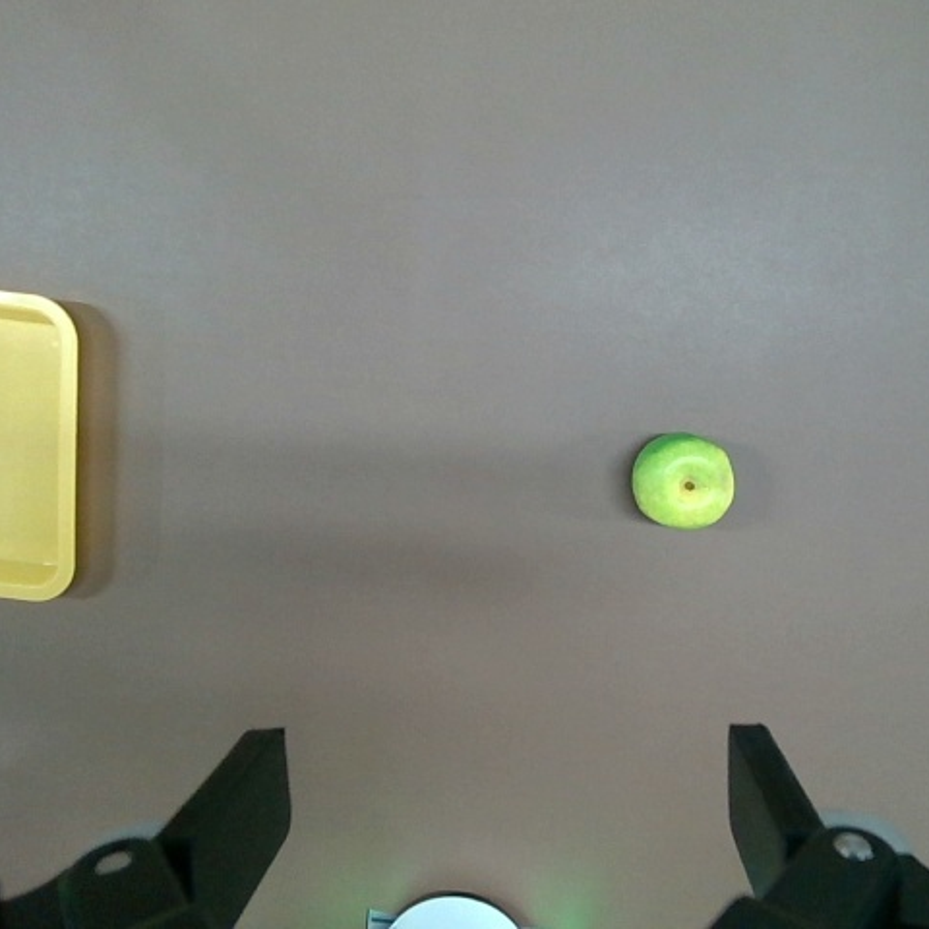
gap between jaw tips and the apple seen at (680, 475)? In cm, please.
43.6cm
